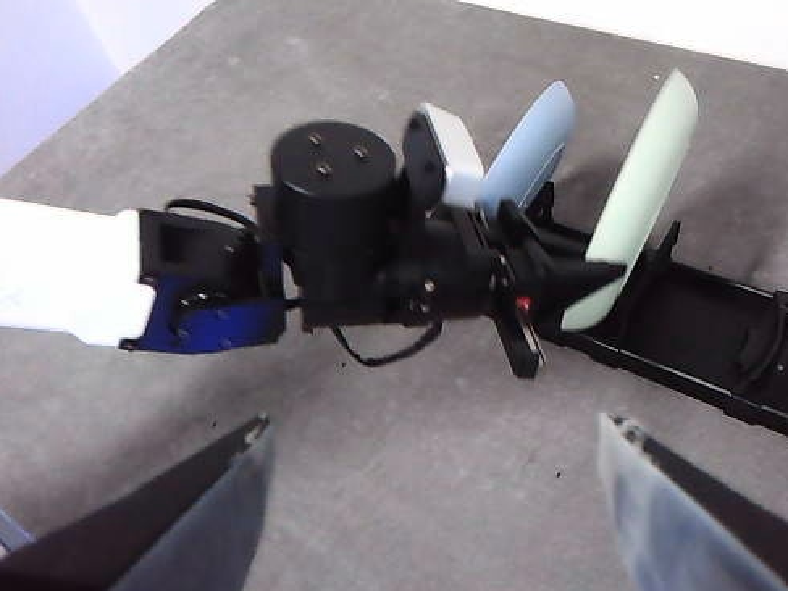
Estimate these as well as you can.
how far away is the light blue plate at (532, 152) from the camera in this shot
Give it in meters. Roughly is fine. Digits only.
0.54
